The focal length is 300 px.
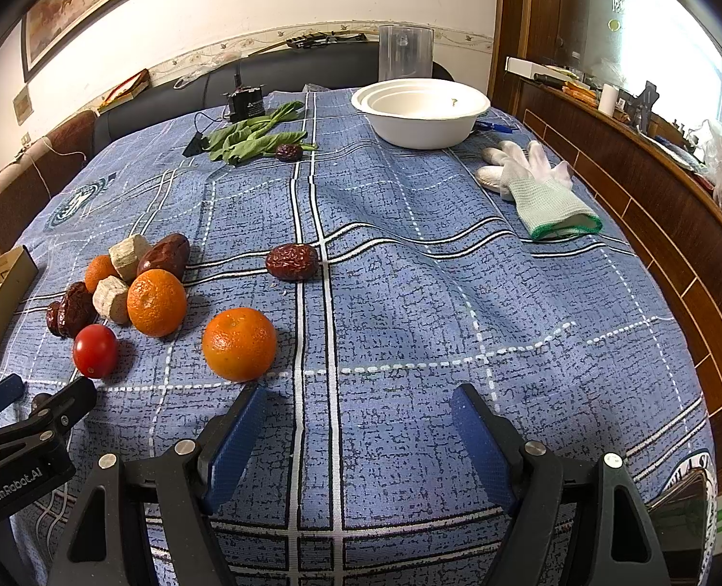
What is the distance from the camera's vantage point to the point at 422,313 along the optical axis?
0.458 ft

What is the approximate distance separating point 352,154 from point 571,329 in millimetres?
231

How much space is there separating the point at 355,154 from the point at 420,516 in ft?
0.89

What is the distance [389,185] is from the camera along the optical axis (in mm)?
215

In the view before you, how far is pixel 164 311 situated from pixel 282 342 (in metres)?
0.06

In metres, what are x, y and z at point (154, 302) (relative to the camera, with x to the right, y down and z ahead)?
(-0.101, 0.003, 0.120)

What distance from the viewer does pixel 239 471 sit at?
0.07m

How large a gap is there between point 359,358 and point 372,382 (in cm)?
1.3

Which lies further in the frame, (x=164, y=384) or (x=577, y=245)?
(x=577, y=245)

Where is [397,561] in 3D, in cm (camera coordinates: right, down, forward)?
(1.2, 8.8, 6.6)

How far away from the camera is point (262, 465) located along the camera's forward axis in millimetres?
93

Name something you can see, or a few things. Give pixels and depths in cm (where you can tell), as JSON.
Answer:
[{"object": "white bowl", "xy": [423, 112]}, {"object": "white glove", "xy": [541, 191], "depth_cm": 19.3}]

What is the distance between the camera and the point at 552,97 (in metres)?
0.54

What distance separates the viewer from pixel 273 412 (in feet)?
0.36

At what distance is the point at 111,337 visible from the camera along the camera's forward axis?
118mm

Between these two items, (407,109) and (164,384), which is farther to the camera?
(407,109)

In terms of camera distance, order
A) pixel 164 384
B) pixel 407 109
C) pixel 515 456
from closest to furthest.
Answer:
pixel 515 456, pixel 164 384, pixel 407 109

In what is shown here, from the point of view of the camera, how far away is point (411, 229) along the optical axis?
191 millimetres
